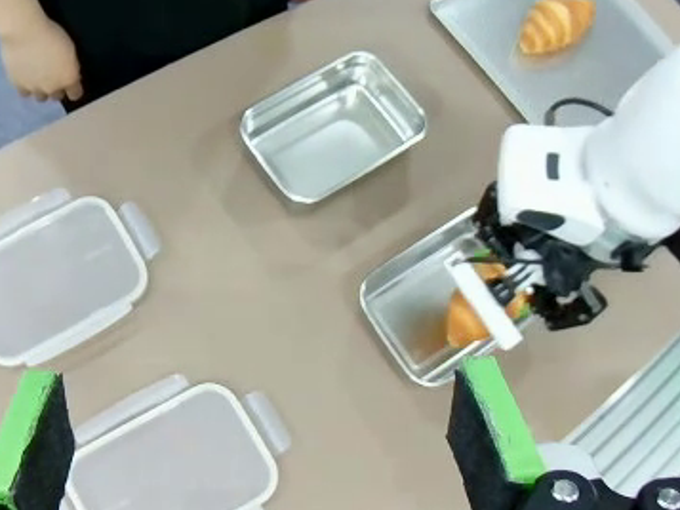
Operator: Jaw opening for the tray at (347, 118), in cm? Roughly is fine. Say it as you would aloud.
Robot: twelve centimetres
Operator: Figure out the length of the tray at (347, 118). Measure in cm. Roughly is fine. Say it as you would aloud.
Robot: eighteen centimetres
Operator: For this image, determine the depth of the container at (56, 271). Measure in cm. Roughly is fine. Say it as you would aloud.
Robot: sixty-nine centimetres
